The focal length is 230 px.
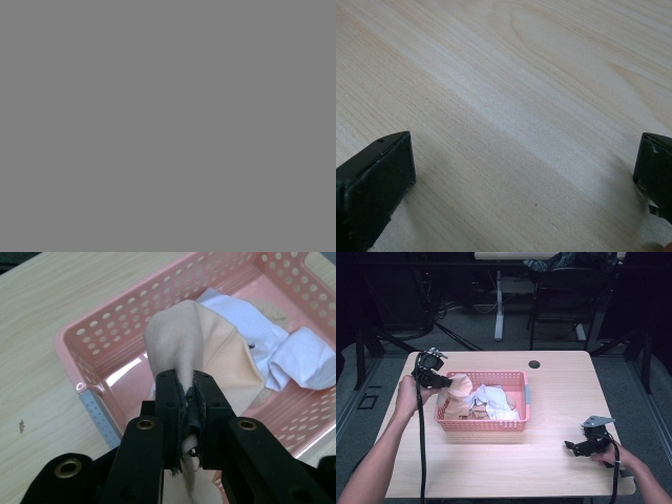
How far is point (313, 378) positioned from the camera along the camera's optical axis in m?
0.272

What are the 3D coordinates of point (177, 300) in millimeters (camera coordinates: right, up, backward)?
(11, 99, -291)

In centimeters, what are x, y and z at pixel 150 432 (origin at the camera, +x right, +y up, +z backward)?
(-0.5, -1.6, -6.8)

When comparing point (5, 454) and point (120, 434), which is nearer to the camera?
point (120, 434)

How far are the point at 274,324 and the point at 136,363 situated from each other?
7.11 inches

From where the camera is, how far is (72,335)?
22.1 centimetres

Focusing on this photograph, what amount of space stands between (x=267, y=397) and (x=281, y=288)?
15.6cm

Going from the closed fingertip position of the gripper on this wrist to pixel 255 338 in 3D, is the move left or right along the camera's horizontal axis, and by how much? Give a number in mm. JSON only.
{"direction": "right", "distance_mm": 92}

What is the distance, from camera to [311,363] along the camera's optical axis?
0.905 ft

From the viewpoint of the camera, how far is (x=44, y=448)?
26.2 centimetres

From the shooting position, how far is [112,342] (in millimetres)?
275

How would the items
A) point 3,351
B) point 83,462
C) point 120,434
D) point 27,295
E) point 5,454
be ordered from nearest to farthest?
point 83,462 < point 120,434 < point 5,454 < point 3,351 < point 27,295

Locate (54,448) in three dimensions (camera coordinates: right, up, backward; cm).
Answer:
(-13.2, -8.2, -26.2)

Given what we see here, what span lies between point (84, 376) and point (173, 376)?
0.122 metres

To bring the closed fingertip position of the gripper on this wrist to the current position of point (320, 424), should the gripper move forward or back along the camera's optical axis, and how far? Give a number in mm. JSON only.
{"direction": "forward", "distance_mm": 81}

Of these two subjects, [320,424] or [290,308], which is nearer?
[320,424]

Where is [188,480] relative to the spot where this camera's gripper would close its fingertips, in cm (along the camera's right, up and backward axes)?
(0.2, -3.5, 1.9)

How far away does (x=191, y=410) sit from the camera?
0.305 ft

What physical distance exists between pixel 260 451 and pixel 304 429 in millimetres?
179

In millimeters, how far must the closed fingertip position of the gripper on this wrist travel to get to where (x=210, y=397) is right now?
28

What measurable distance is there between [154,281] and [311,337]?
0.668ft

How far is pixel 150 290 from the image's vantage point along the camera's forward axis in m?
0.241

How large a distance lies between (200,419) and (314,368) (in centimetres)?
25.1

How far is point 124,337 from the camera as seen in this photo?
28.2 centimetres

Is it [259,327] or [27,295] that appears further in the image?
[27,295]

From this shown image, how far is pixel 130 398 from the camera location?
27.6 centimetres

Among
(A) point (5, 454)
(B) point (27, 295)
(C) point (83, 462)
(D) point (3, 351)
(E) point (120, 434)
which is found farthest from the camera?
(B) point (27, 295)
